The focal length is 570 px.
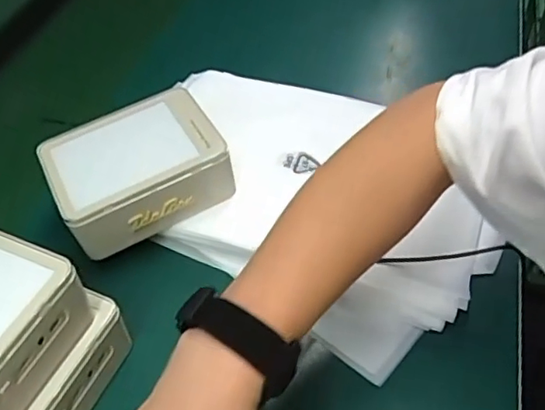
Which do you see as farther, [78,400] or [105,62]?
[105,62]

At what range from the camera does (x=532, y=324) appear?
0.556 meters

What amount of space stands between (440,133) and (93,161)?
0.291 meters

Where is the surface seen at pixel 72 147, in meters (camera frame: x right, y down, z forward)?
(-0.170, -0.048, 0.486)

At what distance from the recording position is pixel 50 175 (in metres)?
0.471

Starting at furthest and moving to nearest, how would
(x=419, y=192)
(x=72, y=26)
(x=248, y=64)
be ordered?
1. (x=248, y=64)
2. (x=72, y=26)
3. (x=419, y=192)

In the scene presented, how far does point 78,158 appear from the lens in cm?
47.9

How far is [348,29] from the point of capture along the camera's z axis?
1.905 m

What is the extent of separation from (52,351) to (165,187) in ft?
0.501

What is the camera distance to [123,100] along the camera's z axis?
4.881 ft

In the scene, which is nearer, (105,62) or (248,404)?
(248,404)

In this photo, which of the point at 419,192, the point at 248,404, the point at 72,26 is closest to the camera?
the point at 248,404

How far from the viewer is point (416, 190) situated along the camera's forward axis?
32.0 cm

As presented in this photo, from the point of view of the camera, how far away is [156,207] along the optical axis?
18.27 inches

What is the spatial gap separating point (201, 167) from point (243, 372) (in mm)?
217

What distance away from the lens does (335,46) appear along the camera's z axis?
1.935 metres

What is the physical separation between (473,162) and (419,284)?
0.160m

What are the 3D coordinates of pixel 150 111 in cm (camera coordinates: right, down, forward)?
(-10.8, -8.2, 50.4)

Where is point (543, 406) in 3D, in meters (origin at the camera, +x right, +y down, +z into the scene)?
(0.250, 0.186, 0.522)

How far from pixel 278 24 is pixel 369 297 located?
148.0 cm

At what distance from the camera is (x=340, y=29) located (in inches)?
74.75

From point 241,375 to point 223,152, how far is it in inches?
8.96

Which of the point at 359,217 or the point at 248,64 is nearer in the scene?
the point at 359,217
